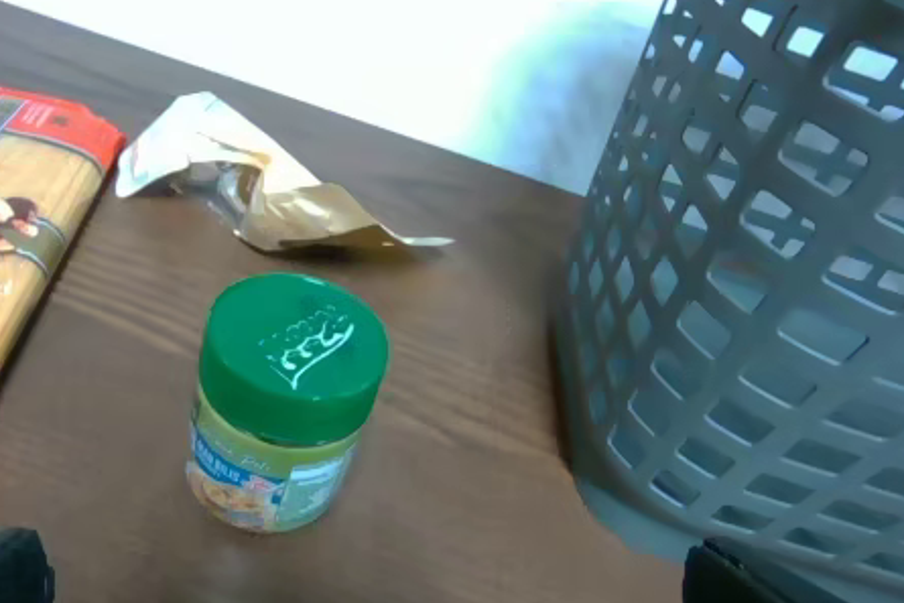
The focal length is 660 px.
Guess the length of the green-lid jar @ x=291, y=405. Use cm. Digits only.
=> 10.1
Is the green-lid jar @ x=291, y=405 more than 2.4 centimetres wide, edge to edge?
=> Yes.
